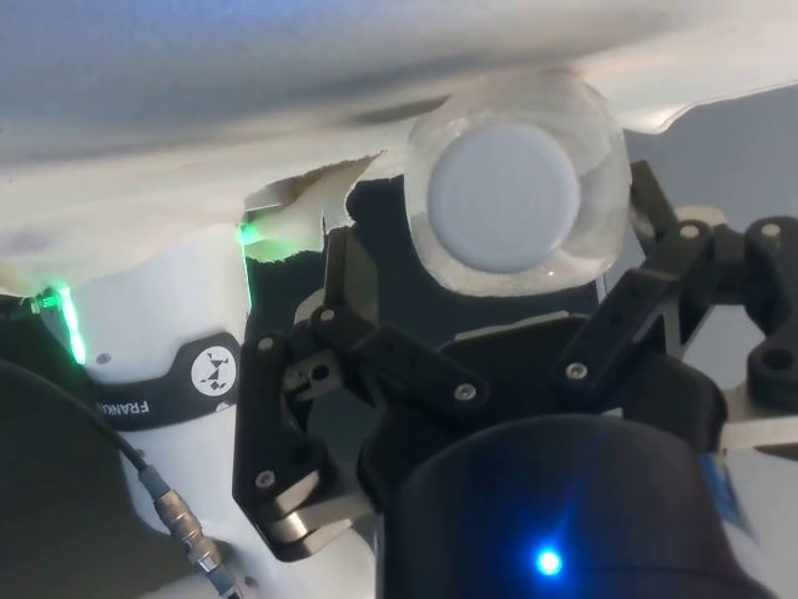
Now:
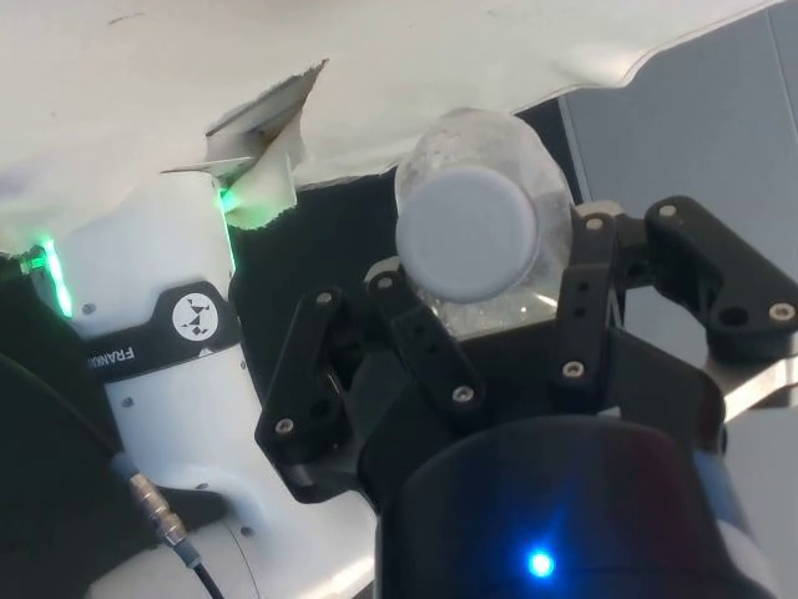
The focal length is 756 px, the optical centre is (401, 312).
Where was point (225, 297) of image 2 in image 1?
[243, 345]
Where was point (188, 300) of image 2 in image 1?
[208, 354]
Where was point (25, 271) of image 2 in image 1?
[36, 310]
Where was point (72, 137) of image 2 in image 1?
[106, 211]
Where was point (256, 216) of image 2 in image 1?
[275, 251]
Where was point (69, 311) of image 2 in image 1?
[82, 359]
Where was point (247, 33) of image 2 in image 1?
[317, 153]
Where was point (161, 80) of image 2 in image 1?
[214, 179]
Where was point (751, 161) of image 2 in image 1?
[760, 182]
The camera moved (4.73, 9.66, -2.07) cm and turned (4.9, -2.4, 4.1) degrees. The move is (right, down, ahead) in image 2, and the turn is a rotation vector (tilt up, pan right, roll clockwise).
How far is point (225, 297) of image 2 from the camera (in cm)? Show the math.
In image 1: (243, 345)
Lens distortion: small
Corrected for the turn = (243, 345) rotated by (-4.9, 2.4, -4.1) degrees = (280, 420)
Disparity in y = 420 - 297 = 123 px
Pixels from centre = 420 - 312 = 108 px
Depth = (focal length * move down - pixels from centre * move ahead) / disparity = (756 * 9.66 - 108 * (-2.07)) / 123 = (7302.96 - (-223.56)) / 123 = 7526.52 / 123 = 61.2 cm
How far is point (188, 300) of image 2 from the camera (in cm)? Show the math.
In image 1: (208, 354)
Lens distortion: small
Corrected for the turn = (208, 354) rotated by (-4.9, 2.4, -4.1) degrees = (246, 431)
Disparity in y = 431 - 300 = 131 px
Pixels from centre = 431 - 312 = 119 px
Depth = (focal length * move down - pixels from centre * move ahead) / disparity = (756 * 9.66 - 119 * (-2.07)) / 131 = (7302.96 - (-246.33)) / 131 = 7549.29 / 131 = 57.6 cm
